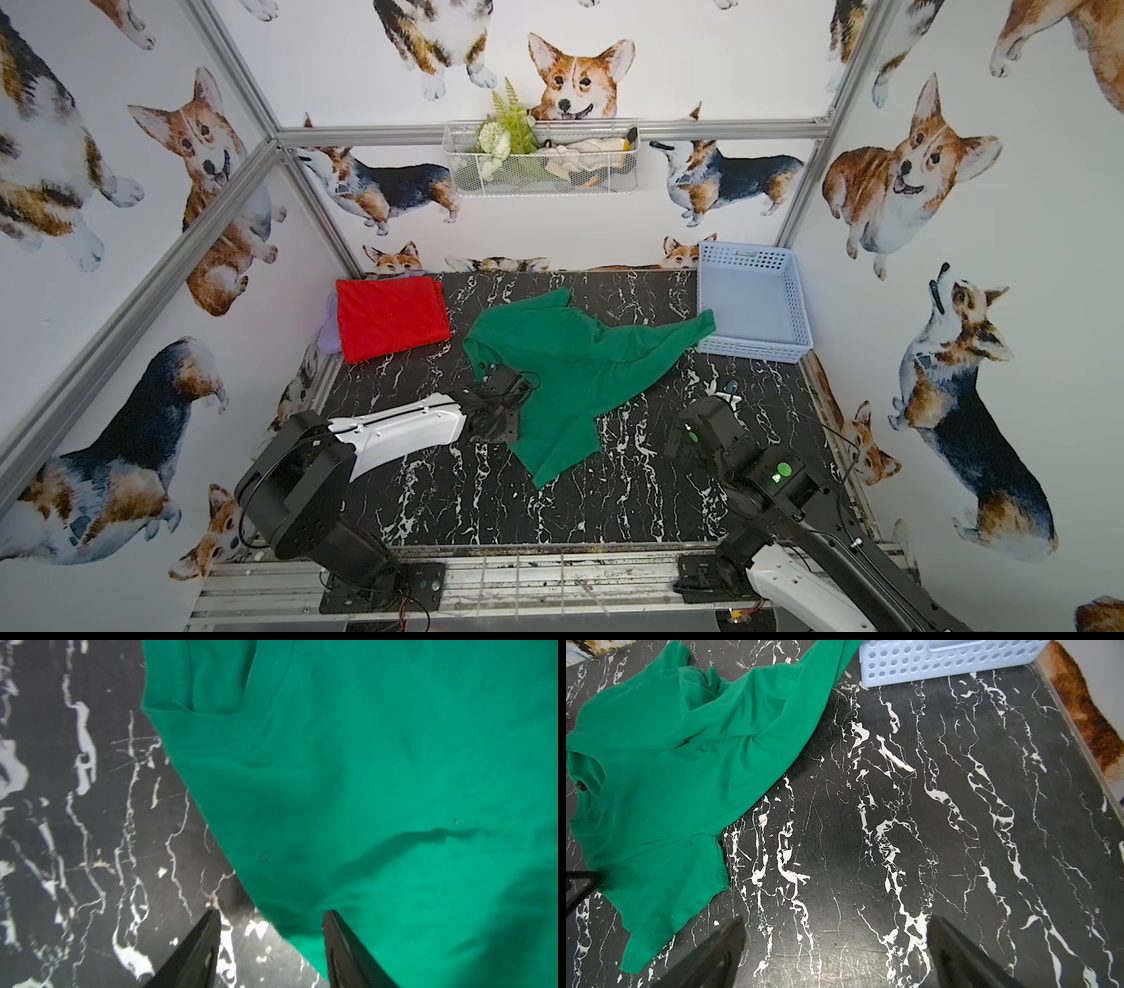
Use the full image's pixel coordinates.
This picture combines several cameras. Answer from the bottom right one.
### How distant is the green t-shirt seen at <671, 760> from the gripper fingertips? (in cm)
39.4 centimeters

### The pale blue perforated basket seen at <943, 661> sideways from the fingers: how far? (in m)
right 0.144 meters

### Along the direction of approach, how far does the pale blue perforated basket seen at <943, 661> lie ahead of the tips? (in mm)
266 millimeters

